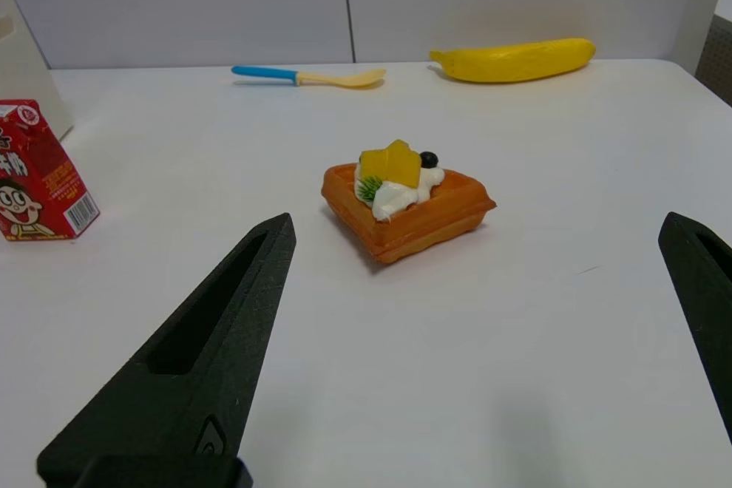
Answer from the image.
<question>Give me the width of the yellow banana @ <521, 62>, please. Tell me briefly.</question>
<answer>Looks like 4 centimeters.</answer>
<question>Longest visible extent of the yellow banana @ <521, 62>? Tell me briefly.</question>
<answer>Probably 18 centimeters.</answer>
